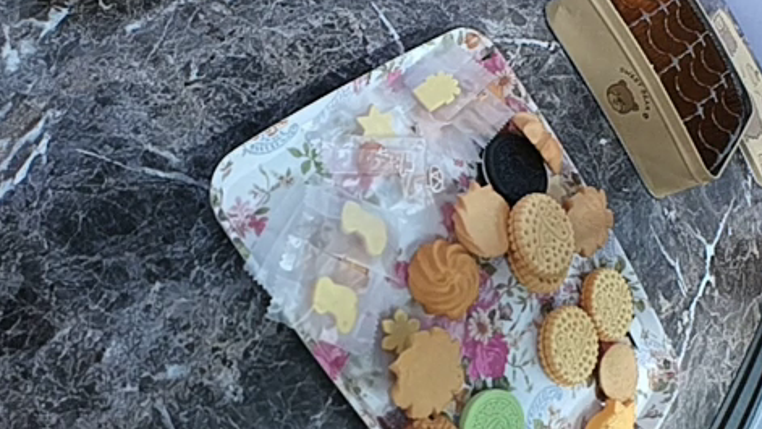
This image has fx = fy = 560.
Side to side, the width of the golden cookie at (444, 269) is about 3.9 centimeters.
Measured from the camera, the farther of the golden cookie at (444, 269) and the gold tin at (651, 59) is the gold tin.
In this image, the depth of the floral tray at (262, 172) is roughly 25.3 centimeters.
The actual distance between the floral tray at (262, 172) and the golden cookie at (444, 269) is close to 10.0 centimeters.
